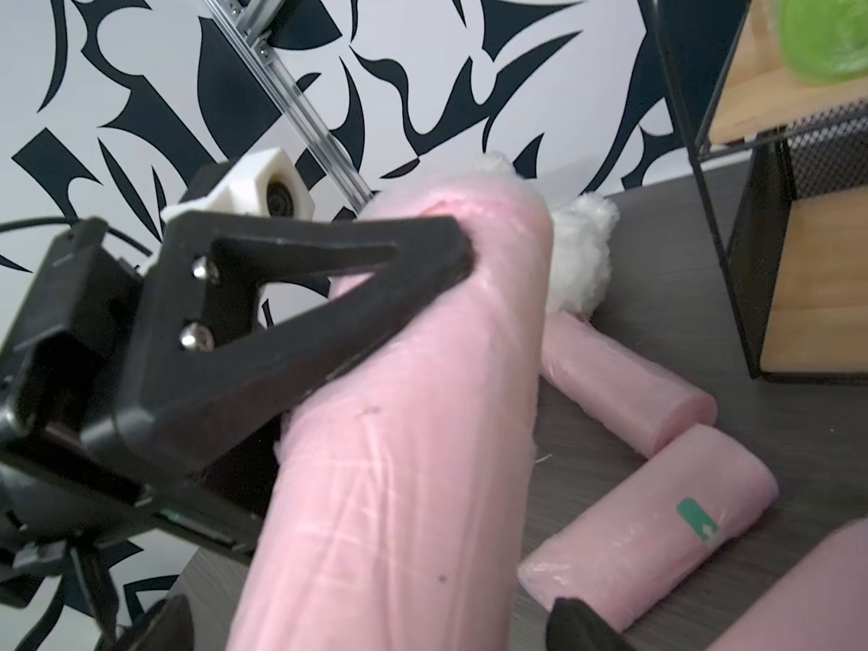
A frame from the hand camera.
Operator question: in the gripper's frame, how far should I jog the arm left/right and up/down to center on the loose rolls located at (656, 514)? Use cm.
14.6 cm right / 8.5 cm down
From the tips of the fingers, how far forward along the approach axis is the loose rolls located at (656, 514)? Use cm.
11.9 cm
